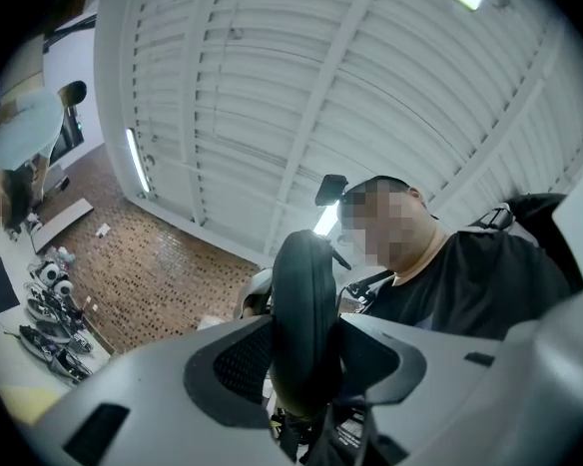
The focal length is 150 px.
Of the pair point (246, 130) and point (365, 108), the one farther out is point (246, 130).
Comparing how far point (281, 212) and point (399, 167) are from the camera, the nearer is point (399, 167).
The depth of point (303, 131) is 5 ft.
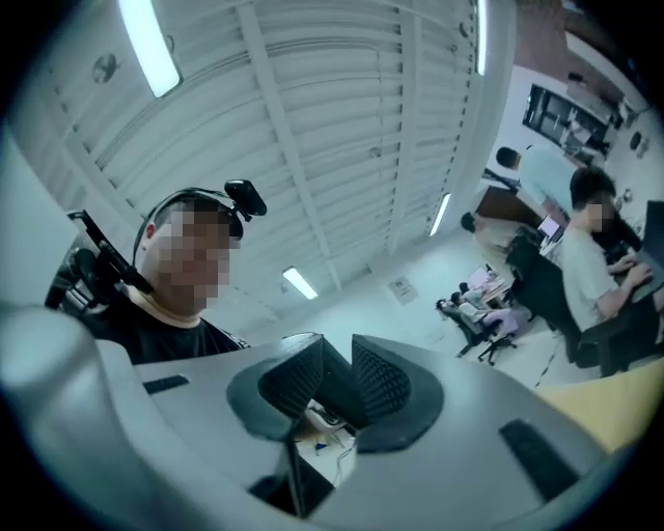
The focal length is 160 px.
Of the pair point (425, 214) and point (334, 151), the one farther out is point (425, 214).
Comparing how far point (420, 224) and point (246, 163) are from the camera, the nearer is point (246, 163).
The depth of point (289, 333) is 12 ft.
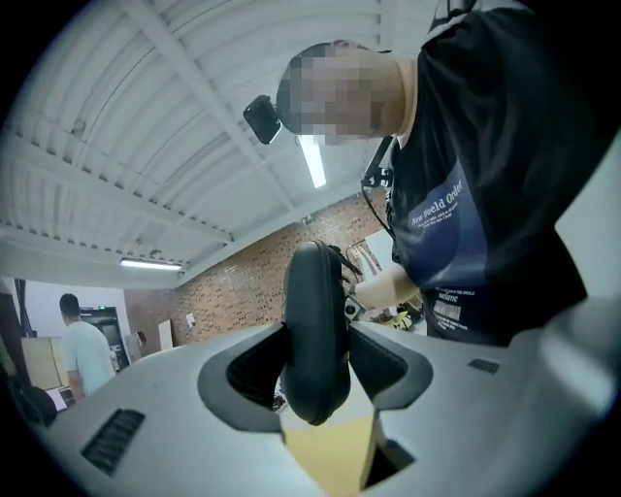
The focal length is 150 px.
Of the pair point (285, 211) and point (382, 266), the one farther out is point (285, 211).
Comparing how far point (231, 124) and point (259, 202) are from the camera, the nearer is point (231, 124).
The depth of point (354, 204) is 9 ft.
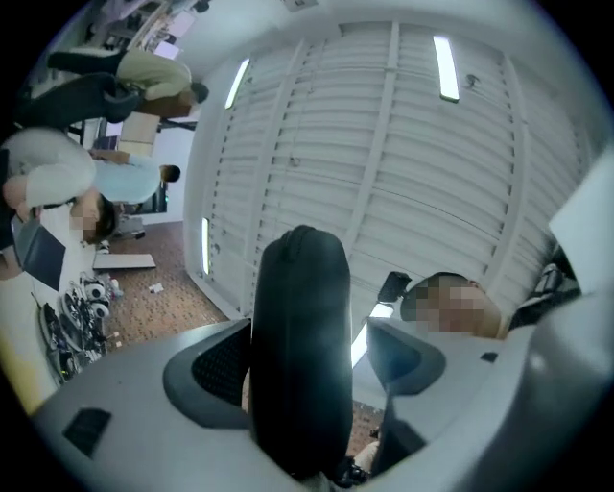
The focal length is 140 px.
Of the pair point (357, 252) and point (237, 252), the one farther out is point (237, 252).
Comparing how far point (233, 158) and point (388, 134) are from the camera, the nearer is point (388, 134).
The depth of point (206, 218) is 8 ft.
